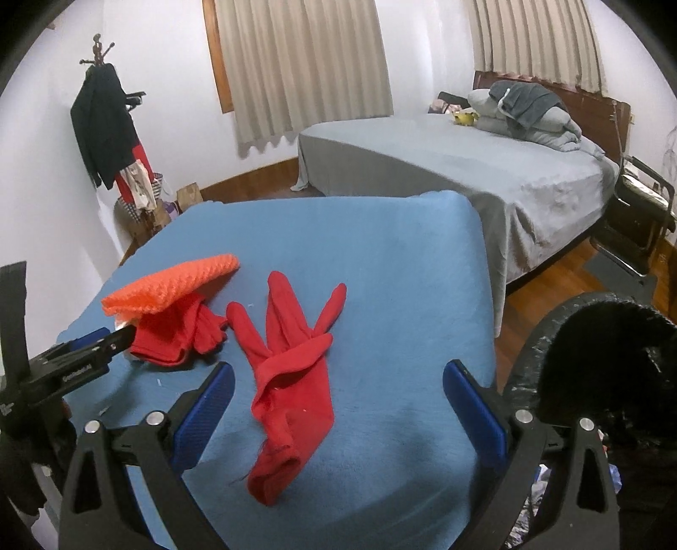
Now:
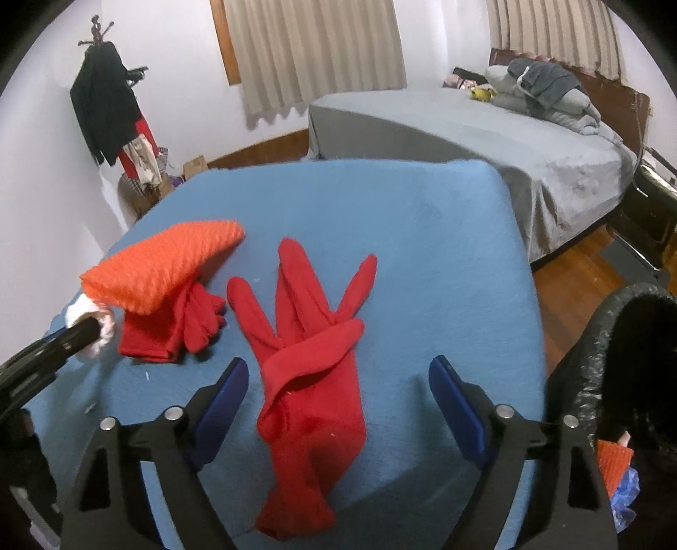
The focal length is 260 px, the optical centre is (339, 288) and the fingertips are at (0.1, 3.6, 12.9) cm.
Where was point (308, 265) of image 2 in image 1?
[292, 293]
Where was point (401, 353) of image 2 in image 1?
[363, 360]
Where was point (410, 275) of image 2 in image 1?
[373, 298]
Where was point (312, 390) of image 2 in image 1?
[293, 386]
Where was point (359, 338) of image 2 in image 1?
[329, 347]
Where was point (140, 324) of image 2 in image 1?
[155, 333]
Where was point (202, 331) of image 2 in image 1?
[211, 339]
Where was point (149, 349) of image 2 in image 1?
[163, 357]
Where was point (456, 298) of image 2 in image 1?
[411, 316]
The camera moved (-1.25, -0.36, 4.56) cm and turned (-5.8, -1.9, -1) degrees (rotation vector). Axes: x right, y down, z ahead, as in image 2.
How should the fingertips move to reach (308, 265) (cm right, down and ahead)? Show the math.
Same point in image 1: (292, 293)
Lens distortion: small
Corrected for the turn = (292, 293) rotated by (5.8, 1.9, 1) degrees = (301, 266)
Parallax in x = 301 − 308 = -7 px, too small to triangulate
Estimated depth ≈ 17.5 cm
Right of the camera = (x − centre x) × depth / focal length = (308 − 339) × 17.5 / 260 = -2.1 cm
Down from the camera = (y − centre y) × depth / focal length = (265 − 288) × 17.5 / 260 = -1.5 cm
From the fingertips = (right, down, depth) − fingertips = (-2.1, -1.5, 17.5) − (0.1, 3.6, 12.9) = (-2.2, -5.1, 4.6) cm
Between the fingers? no
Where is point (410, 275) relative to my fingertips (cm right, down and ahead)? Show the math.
Same point in image 1: (373, 298)
Lens distortion: small
Corrected for the turn = (373, 298) rotated by (5.8, 1.9, 1) degrees = (382, 272)
Parallax in x = 382 − 410 = -28 px
Pixels from centre = 382 − 339 = 43 px
Depth = (focal length × move right − pixels from centre × move ahead) / parallax = (260 × (-1.25) − 43 × 4.56) / (-28) = (-325 − 196.08) / (-28) = -521.08 / (-28) = 18.6 cm
Right of the camera = (x − centre x) × depth / focal length = (410 − 339) × 18.6 / 260 = 5.1 cm
Down from the camera = (y − centre y) × depth / focal length = (275 − 288) × 18.6 / 260 = -0.9 cm
From the fingertips = (right, down, depth) − fingertips = (5.1, -0.9, 18.6) − (0.1, 3.6, 12.9) = (5.0, -4.5, 5.7) cm
Between the fingers? no
